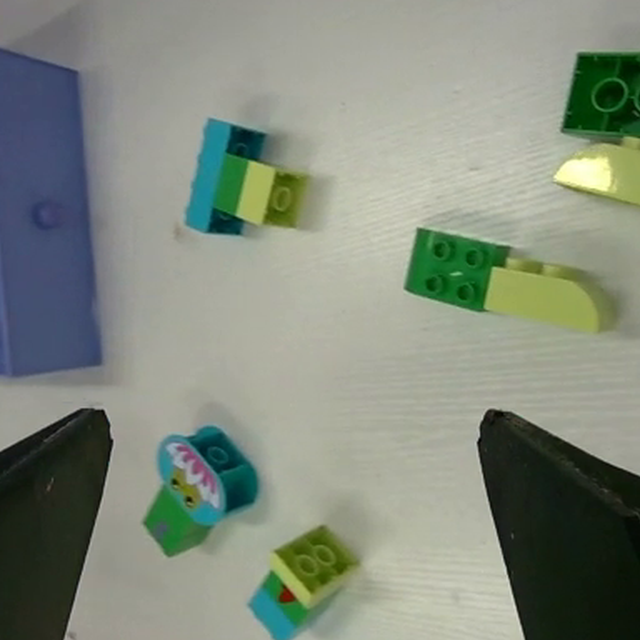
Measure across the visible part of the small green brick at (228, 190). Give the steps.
True span ≈ 3.1 cm
Endpoints: (223, 213), (237, 158)
Span in pixels = √((237 − 223)² + (213 − 158)²) = 57 px
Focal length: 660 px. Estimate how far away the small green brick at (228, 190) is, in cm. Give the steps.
Depth = focal length × true span / span in pixels = 660 × 3.1 / 57 = 35.9 cm
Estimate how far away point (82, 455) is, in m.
0.133
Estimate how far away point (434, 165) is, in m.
0.324
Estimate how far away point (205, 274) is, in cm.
42.3
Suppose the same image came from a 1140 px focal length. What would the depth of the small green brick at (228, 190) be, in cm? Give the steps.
Depth = focal length × true span / span in pixels = 1140 × 3.1 / 57 = 62.0 cm
